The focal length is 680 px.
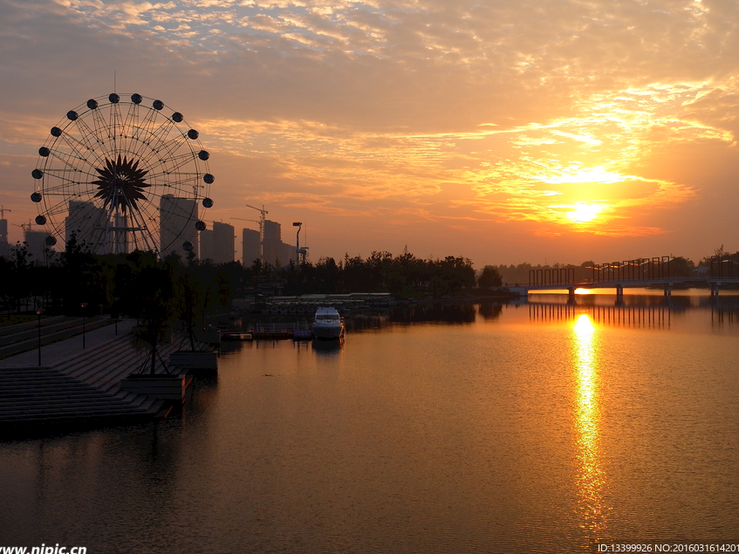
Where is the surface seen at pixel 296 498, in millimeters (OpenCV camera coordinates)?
(-2642, 7974, 24502)

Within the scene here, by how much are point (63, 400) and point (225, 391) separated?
14.0 m

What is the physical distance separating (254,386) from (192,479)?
24117mm

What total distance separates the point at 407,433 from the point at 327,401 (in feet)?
33.1

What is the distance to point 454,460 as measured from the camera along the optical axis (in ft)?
99.1

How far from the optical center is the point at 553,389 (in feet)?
168

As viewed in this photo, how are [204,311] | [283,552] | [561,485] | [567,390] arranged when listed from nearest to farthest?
[283,552]
[561,485]
[567,390]
[204,311]

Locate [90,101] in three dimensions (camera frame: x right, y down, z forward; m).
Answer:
(-29.53, -18.53, 70.94)

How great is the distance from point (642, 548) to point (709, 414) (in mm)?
23455

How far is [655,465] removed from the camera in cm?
2974

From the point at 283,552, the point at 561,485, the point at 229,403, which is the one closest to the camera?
the point at 283,552

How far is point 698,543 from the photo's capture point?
2120 cm

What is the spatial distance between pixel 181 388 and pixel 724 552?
30324 millimetres

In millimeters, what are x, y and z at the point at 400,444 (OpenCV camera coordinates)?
(1459, 8063, 32898)

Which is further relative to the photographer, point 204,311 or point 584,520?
point 204,311

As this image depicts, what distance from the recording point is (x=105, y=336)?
59.3m

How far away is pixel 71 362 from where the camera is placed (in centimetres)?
4066

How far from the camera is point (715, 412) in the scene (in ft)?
137

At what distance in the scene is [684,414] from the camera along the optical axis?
4105cm

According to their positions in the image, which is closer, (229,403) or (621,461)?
(621,461)

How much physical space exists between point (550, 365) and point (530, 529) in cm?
4506

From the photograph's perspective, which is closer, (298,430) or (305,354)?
(298,430)

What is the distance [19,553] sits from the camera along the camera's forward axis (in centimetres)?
1923
